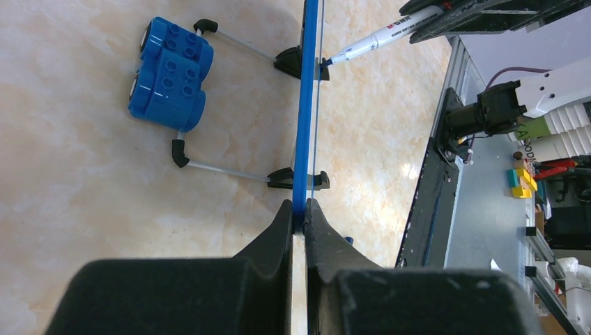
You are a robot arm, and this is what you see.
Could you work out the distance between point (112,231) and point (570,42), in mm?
Approximately 995 mm.
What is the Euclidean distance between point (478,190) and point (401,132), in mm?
Approximately 314 mm.
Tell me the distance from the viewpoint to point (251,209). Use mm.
Approximately 313 mm.
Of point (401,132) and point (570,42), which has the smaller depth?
Point (401,132).
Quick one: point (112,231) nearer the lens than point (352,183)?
Yes.
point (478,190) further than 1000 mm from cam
No.
